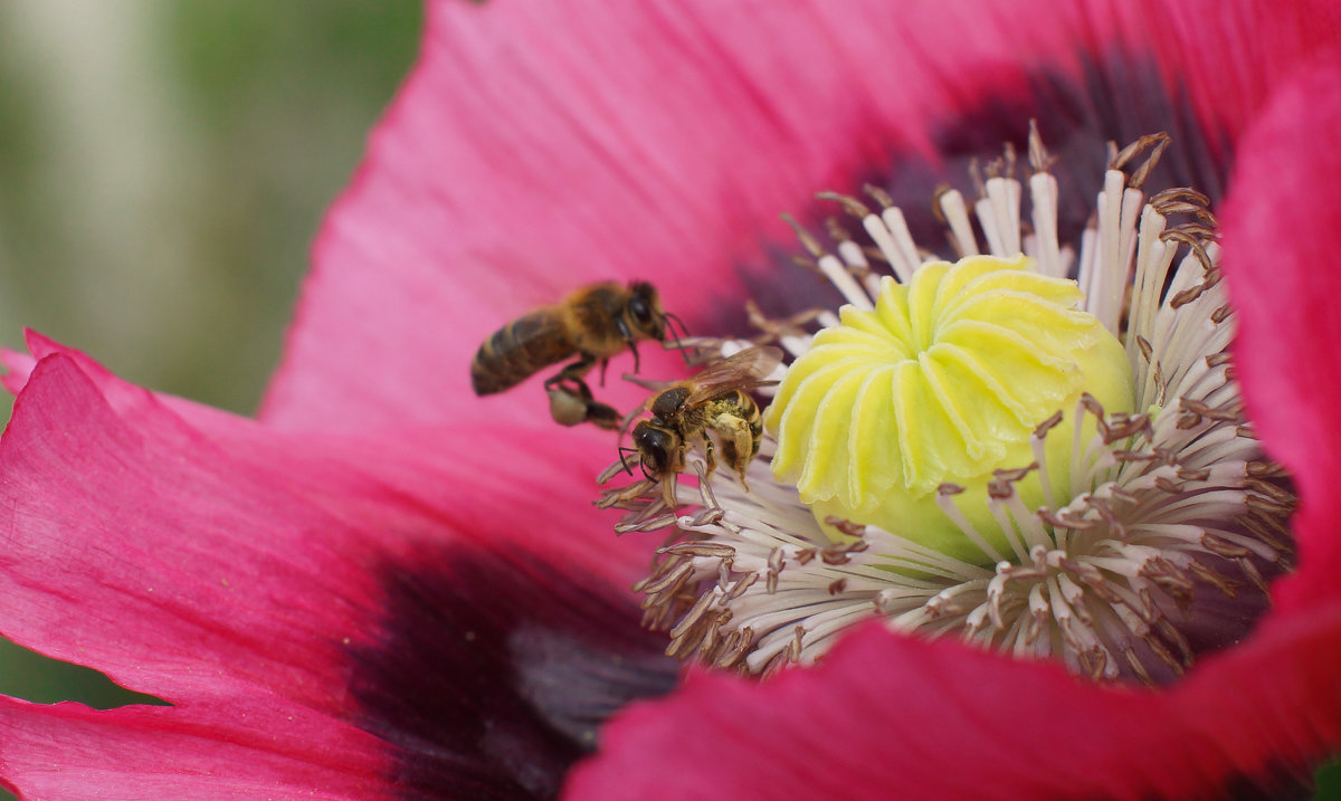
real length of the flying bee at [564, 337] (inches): 0.5
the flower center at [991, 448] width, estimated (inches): 1.5
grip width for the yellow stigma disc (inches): 0.8
